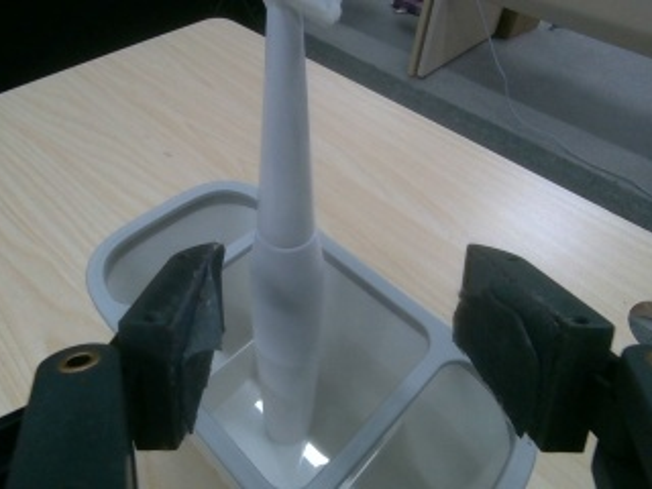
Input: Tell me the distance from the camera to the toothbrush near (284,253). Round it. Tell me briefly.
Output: Roughly 12 centimeters.
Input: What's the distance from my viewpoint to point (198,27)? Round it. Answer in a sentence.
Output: Its depth is about 50 centimeters.
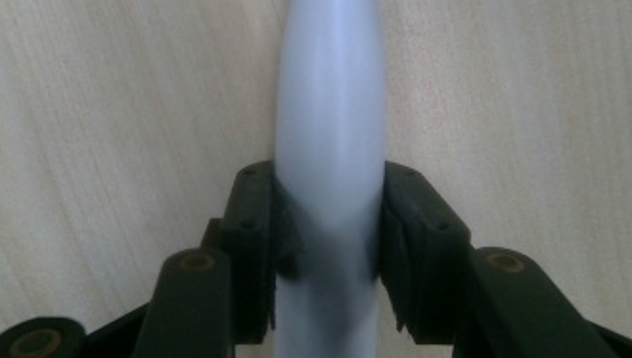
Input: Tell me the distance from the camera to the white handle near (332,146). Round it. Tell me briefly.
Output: Roughly 9 centimeters.
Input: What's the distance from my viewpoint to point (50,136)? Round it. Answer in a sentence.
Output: Its depth is about 11 centimeters.
